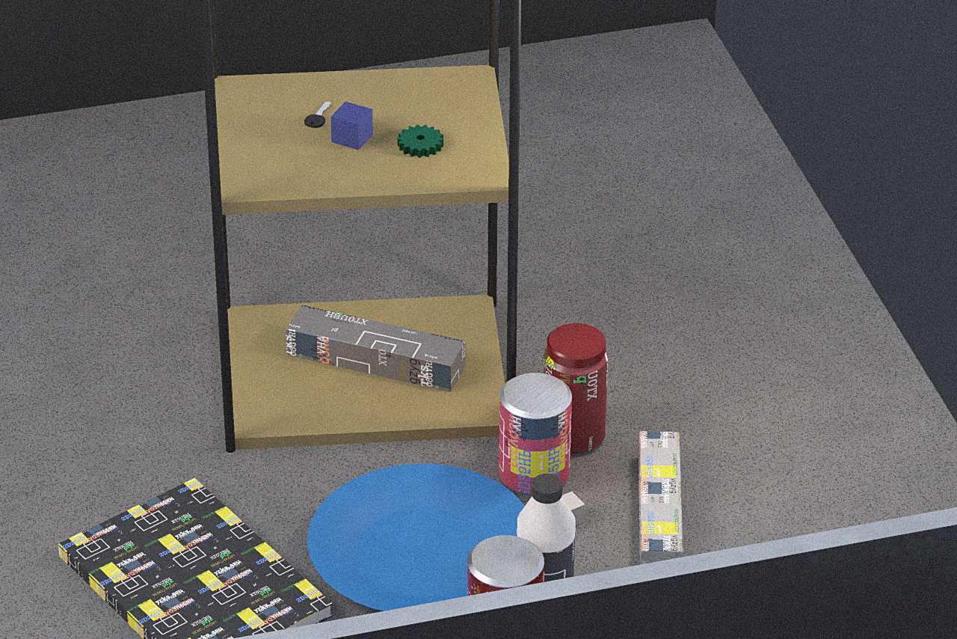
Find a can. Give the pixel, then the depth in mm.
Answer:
(534, 430), 3225 mm

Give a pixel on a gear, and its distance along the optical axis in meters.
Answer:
[420, 141], 3.218 meters

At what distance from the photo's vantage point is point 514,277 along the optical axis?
3.227m

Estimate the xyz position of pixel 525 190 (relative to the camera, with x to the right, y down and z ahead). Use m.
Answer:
(0.055, -0.152, 3.719)

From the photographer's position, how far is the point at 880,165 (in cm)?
513.6

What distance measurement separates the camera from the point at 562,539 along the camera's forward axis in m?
3.067

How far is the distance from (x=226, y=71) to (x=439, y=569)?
0.928 meters

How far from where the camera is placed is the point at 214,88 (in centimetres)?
306.1

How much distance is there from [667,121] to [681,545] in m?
0.816

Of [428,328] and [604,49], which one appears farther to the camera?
[604,49]

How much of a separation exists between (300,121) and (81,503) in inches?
17.91

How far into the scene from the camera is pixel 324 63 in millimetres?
3910

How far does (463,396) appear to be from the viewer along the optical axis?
11.120 feet

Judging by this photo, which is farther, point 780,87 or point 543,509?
point 780,87

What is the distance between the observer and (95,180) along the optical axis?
146.94 inches

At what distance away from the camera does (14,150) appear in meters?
3.783

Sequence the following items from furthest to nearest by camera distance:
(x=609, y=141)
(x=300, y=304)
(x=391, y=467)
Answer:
(x=609, y=141) > (x=300, y=304) > (x=391, y=467)

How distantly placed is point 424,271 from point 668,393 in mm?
346

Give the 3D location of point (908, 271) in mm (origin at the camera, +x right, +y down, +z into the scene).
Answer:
(667, -75, 4908)
